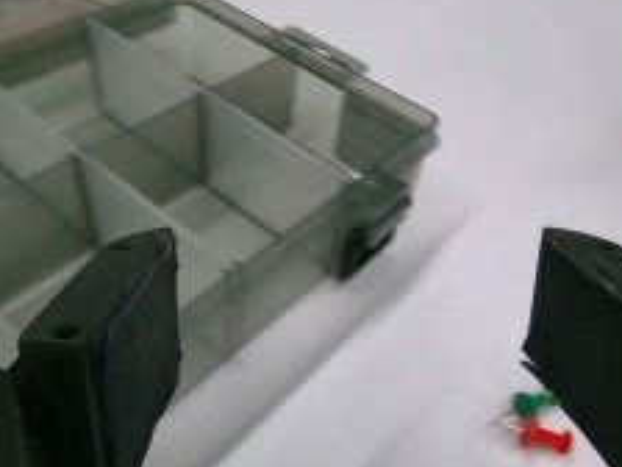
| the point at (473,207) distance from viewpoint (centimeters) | 24 |
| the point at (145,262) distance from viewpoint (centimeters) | 9 |
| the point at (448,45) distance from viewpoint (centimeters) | 33 |
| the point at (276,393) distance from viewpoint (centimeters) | 17 |
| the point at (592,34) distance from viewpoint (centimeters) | 36 |
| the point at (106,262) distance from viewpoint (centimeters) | 9 |
